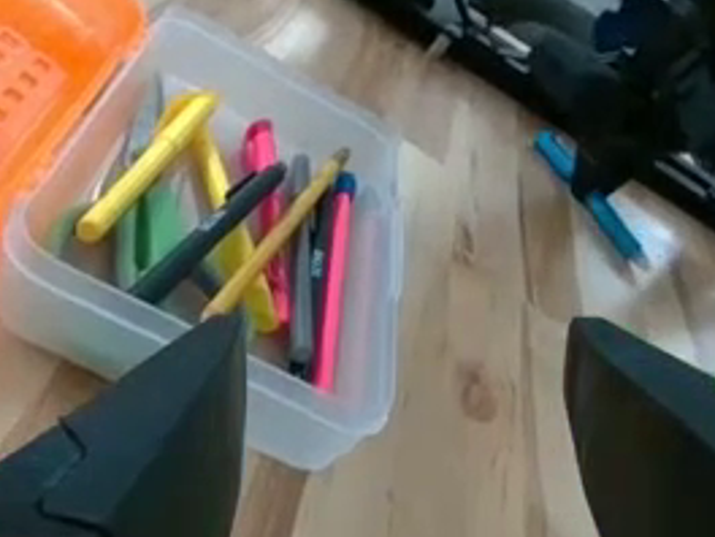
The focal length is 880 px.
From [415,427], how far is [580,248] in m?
0.264

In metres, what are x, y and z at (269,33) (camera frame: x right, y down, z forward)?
(-0.056, -0.149, 0.548)

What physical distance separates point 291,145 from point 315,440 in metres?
0.205

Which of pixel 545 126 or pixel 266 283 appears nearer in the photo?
pixel 266 283

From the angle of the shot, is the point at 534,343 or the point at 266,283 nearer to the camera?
the point at 266,283

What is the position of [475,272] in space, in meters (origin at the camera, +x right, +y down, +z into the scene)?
(0.062, 0.001, 0.466)

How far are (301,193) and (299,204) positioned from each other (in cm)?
1.1

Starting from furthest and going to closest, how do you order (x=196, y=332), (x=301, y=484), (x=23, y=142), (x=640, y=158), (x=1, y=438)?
(x=640, y=158) → (x=23, y=142) → (x=301, y=484) → (x=1, y=438) → (x=196, y=332)

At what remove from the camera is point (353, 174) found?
435mm

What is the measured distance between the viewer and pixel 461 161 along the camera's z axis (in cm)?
56.4

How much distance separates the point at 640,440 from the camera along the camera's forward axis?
85 millimetres

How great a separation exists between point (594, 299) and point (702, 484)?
18.26 inches

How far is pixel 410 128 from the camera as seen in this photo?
1.840ft

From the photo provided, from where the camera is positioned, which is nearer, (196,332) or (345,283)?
(196,332)

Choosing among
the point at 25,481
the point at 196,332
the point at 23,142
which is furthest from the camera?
the point at 23,142

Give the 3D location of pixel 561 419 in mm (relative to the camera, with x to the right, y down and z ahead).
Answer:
(93, 68, 409)

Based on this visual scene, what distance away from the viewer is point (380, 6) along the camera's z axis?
0.702 meters

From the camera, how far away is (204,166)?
37.5 centimetres

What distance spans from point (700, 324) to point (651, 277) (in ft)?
0.140

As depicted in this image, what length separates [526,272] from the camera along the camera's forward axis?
0.499m

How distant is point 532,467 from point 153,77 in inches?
9.43

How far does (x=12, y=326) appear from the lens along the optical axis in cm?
26.3

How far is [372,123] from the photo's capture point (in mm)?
441
